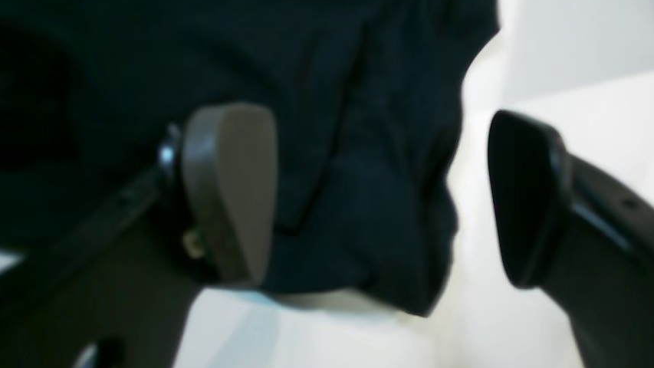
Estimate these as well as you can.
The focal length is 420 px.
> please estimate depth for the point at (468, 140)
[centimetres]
The camera is 23.9 cm from the point at (468, 140).
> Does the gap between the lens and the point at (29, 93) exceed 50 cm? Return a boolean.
false
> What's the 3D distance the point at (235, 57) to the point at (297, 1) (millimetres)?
Somewhere around 48 mm.
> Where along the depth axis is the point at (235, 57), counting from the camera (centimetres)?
Depth: 22.5 cm.
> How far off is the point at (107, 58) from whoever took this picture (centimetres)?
The camera is 22.0 cm from the point at (107, 58).
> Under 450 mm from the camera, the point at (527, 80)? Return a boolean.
true
